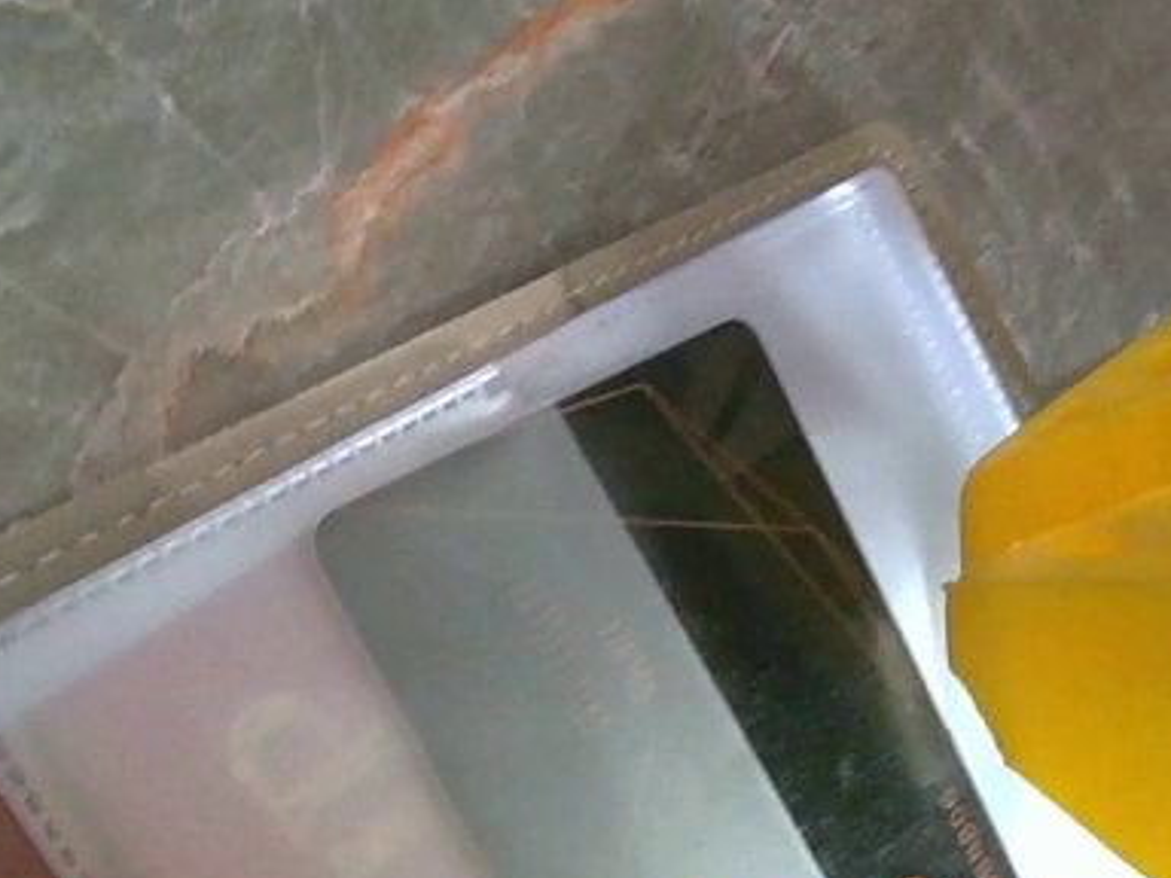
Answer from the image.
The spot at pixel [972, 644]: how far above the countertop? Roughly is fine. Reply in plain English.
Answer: Relative to the countertop, the height of the spot at pixel [972, 644] is 3cm.
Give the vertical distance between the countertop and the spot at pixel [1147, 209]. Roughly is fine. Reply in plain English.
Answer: The spot at pixel [1147, 209] is 0cm above the countertop.
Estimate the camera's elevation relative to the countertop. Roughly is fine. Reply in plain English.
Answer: The camera is 10cm above the countertop.
